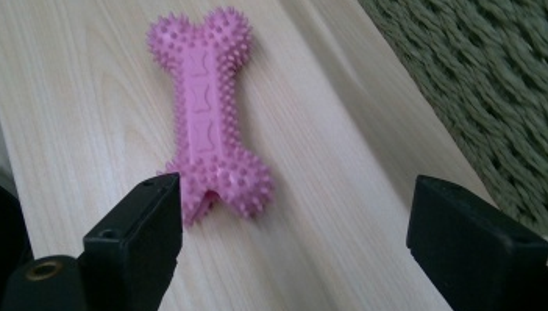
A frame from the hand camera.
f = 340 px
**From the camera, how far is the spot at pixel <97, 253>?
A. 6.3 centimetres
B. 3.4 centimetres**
A

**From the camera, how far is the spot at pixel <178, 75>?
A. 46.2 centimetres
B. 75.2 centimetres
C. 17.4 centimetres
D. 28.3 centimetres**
C

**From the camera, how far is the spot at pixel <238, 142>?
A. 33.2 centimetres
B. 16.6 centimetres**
B

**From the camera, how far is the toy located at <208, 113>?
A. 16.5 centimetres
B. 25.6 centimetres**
A

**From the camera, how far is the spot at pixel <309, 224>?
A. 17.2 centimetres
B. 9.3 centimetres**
A

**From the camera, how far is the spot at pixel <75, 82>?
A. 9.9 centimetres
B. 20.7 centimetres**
B

